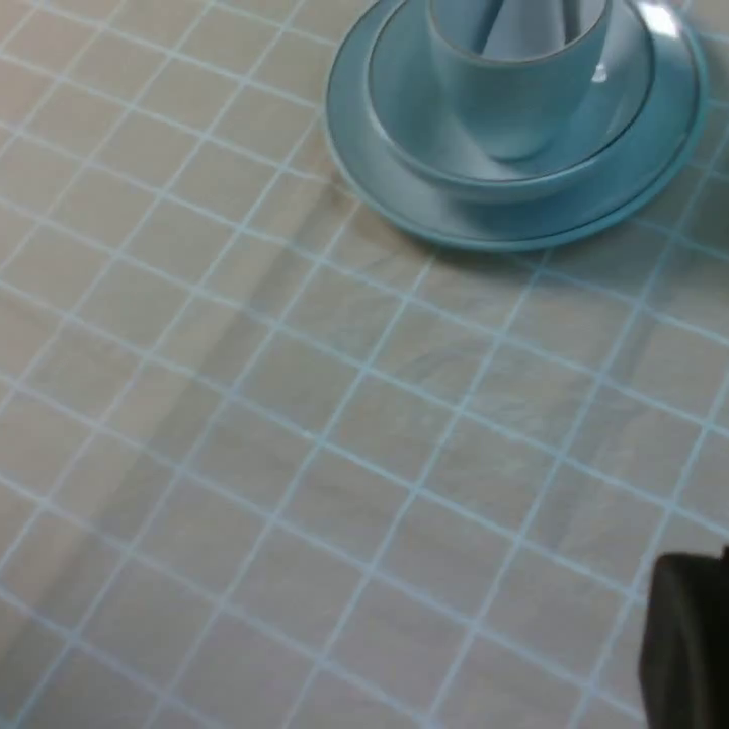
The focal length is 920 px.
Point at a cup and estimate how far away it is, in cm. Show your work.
Pixel: (513, 97)
Opposite edges: (438, 80), (590, 80)
Span in pixels = 590 − 438 = 152 px
Actual span ≈ 6.3 cm
Distance from the camera = focal length × actual span ÷ span in pixels = 920 × 6.3 ÷ 152 = 38.1 cm
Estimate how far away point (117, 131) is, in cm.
48.8
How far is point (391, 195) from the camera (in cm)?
43.3
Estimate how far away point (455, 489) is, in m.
0.385
